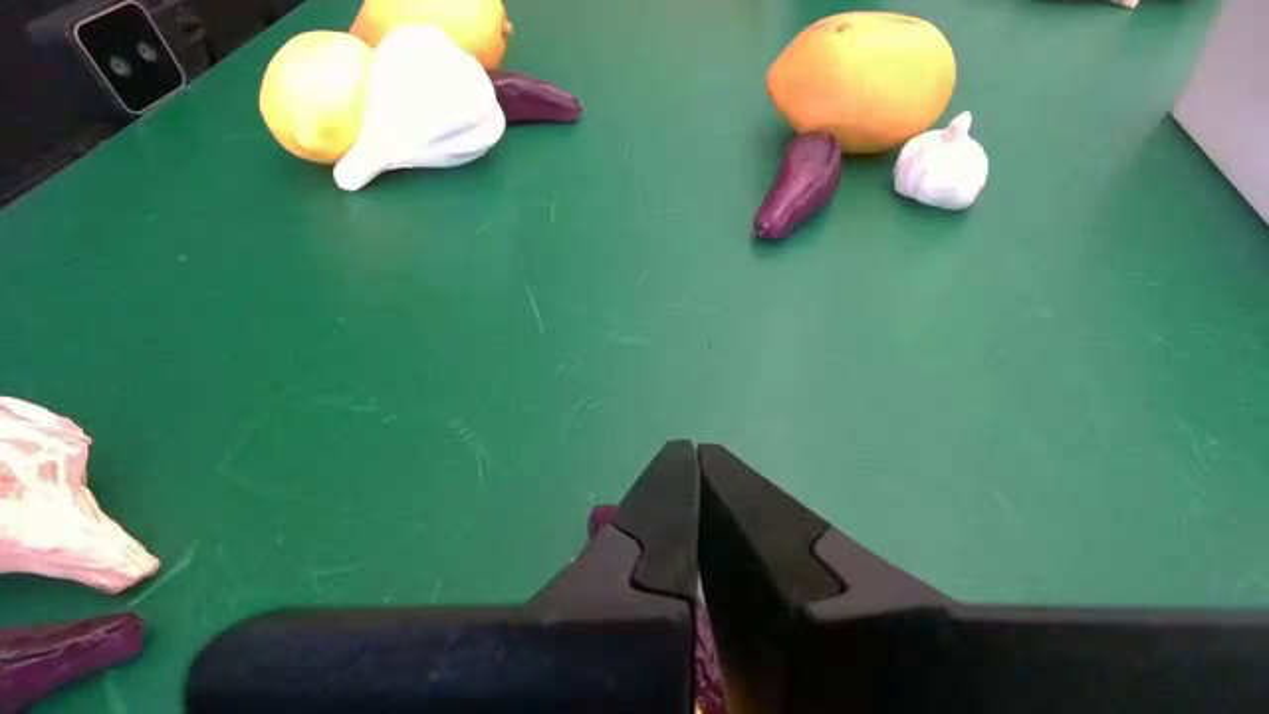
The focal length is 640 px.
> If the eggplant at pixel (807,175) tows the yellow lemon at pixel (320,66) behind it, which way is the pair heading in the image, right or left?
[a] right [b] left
a
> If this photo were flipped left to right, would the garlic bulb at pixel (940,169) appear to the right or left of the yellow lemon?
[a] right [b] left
b
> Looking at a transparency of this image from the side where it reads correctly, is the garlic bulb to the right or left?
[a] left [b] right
b
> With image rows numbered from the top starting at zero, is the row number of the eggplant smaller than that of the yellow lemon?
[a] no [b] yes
a
